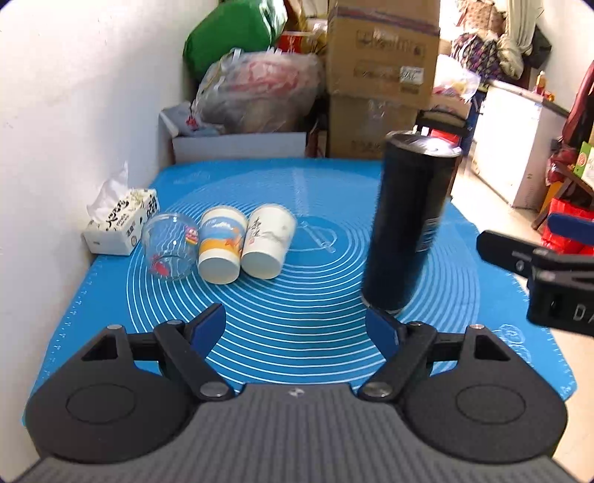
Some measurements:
(1) Would you say the spot at pixel (82,267) is behind the spot at pixel (498,152), depth-wise, from the camera's view?
Solution: No
(2) Work out how far the spot at pixel (161,298) is from the camera's viewpoint. Report lengths in centimeters. Just the number.
Solution: 31.8
(3) How far back from the lens is the spot at pixel (361,35) in centimeters? Just the number.
Solution: 48.7
(4) What is the depth value of the spot at pixel (479,203) in centimeters? Just the number.
Solution: 154.7
(5) Camera-to-spot at pixel (175,255) range in centimeters? Just the number.
Solution: 31.1
(6) From the viewpoint of this shot, is the spot at pixel (295,101) under 40 centimeters away?
Solution: No
(7) I want to know how far the spot at pixel (161,298) is from the spot at pixel (361,35). Report lengths in centimeters. Just the number.
Solution: 65.0
